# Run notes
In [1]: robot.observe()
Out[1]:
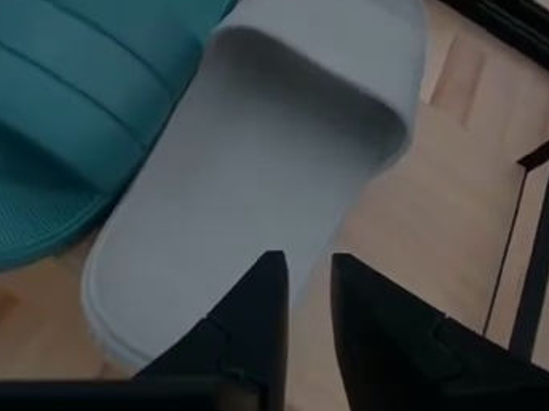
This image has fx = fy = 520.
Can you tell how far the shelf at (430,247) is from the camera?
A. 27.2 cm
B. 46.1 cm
A

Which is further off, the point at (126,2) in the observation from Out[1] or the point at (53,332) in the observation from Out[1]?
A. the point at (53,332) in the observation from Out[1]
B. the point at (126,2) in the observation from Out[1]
A

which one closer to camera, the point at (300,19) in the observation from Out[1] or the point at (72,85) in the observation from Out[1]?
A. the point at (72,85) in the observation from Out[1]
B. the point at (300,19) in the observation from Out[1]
A

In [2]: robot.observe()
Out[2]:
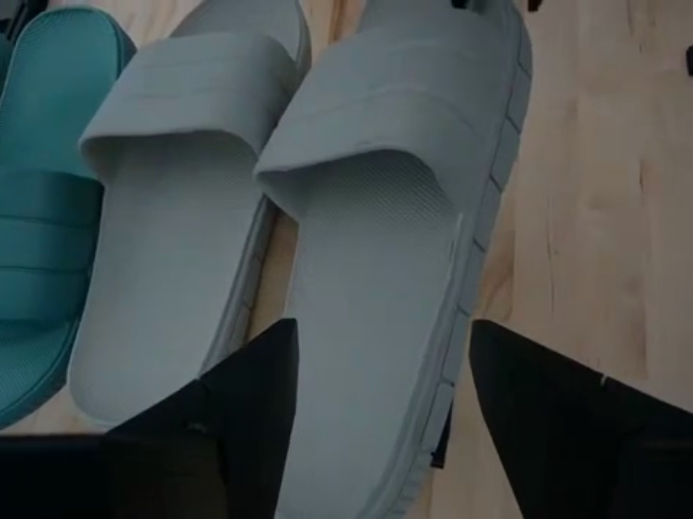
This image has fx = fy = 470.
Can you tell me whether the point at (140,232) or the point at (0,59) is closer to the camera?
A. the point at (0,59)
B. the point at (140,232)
B

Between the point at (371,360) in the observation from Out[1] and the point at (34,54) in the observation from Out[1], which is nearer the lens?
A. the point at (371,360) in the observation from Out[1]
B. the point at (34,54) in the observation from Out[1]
A

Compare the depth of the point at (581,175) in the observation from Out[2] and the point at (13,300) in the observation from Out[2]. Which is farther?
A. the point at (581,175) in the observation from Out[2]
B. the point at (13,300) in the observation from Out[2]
A

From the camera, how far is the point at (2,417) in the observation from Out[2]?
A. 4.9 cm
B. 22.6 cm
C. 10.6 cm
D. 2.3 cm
B

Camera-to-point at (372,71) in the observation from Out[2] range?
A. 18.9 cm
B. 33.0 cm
A

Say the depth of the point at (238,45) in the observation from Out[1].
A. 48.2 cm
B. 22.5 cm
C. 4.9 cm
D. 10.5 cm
B

